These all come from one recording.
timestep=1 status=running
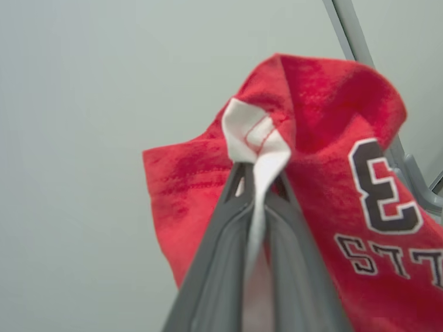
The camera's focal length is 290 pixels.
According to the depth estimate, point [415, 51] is 74 centimetres from the camera.
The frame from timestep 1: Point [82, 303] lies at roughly 46 centimetres from the camera.
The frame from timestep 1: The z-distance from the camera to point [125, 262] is 48 centimetres.
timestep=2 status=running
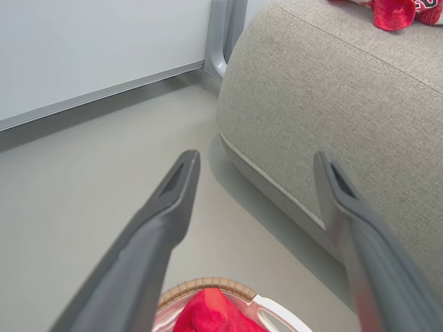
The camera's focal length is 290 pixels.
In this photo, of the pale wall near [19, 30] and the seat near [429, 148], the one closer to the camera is the seat.
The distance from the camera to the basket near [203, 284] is 28 centimetres.
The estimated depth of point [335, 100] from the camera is 29 centimetres.
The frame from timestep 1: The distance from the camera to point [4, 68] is 37 centimetres.
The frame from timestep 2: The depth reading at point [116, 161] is 54 centimetres.
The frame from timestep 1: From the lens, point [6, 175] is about 39 centimetres away.
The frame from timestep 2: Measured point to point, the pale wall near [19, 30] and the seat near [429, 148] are 53 centimetres apart.
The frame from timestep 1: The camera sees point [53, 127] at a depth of 41 centimetres.
